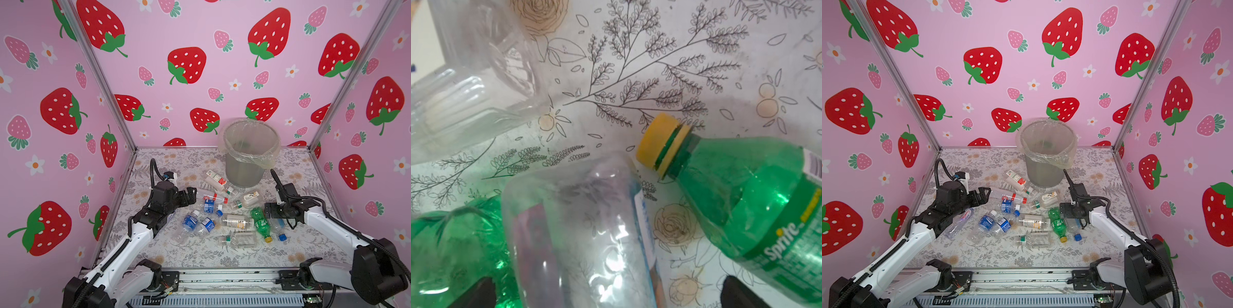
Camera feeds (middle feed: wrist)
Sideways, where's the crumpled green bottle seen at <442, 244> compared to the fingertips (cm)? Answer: left 7.4
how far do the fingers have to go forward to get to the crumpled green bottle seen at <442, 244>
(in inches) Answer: 0.7
